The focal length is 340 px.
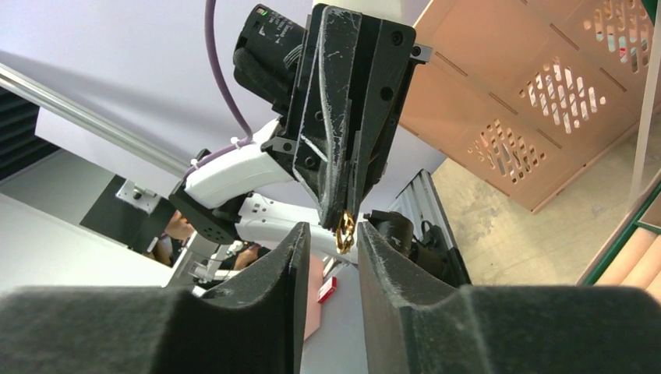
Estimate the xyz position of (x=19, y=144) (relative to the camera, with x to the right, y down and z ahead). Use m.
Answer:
(-2.806, -0.425, 2.955)

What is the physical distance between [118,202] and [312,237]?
0.913m

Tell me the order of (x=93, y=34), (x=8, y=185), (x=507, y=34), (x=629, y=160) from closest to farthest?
(x=507, y=34)
(x=629, y=160)
(x=93, y=34)
(x=8, y=185)

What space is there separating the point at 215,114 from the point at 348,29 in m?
0.604

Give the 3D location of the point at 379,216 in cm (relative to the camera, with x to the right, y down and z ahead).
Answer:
(6.4, 3.6, 50.1)

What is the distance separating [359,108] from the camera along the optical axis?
185 mm

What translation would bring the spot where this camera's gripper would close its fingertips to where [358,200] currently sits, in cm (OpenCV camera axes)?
(1.2, -1.1, 1.2)

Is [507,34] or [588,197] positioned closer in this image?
[507,34]

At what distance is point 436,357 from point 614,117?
1.473 ft

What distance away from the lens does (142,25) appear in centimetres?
63.2

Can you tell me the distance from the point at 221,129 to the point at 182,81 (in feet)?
0.402

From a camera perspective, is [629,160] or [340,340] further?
[340,340]

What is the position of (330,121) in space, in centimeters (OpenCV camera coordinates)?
(-0.3, -3.7, 17.6)

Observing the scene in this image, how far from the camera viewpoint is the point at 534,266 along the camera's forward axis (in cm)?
40.5

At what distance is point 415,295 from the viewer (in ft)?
0.230

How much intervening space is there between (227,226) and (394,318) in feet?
1.565

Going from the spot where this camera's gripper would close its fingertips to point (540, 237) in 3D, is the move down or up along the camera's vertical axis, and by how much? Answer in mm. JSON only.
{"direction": "down", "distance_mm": 40}

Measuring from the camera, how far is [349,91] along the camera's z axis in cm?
18.6

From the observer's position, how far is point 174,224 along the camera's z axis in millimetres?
1153

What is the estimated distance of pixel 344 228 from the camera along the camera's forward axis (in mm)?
158

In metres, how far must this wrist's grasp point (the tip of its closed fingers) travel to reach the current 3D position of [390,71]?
0.098

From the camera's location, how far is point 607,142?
0.385 m

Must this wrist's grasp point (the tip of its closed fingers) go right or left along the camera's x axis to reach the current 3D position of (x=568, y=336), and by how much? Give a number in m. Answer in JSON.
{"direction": "right", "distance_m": 0.023}

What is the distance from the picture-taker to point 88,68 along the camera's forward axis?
0.684 metres

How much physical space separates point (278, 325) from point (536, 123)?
15.84 inches

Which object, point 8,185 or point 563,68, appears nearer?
point 563,68

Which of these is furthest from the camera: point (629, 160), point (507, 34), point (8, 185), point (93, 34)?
point (8, 185)
